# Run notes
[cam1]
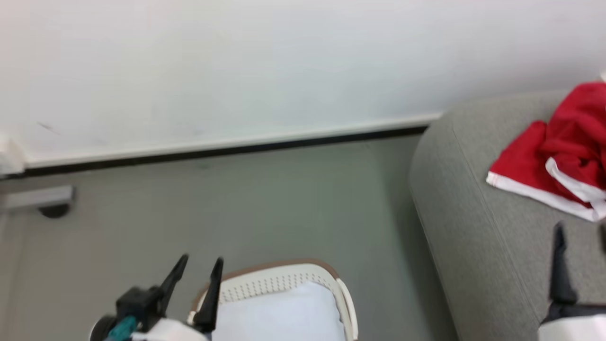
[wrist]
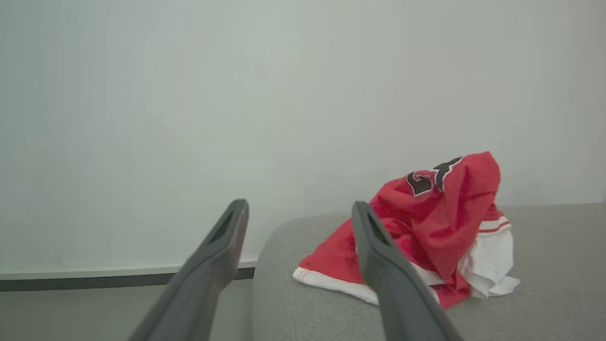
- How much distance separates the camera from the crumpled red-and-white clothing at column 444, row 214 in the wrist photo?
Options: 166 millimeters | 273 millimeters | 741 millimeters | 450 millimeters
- 273 millimeters
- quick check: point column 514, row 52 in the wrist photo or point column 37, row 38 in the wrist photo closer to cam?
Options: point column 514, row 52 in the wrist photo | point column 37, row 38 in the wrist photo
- point column 37, row 38 in the wrist photo
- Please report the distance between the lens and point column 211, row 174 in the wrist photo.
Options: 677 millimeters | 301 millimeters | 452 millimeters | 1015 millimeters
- 677 millimeters
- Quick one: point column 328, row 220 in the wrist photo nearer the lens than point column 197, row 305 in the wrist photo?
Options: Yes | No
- No
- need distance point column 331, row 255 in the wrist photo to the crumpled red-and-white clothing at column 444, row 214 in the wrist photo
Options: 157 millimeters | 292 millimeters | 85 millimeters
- 157 millimeters
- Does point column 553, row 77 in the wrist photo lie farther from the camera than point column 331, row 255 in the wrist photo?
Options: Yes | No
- Yes
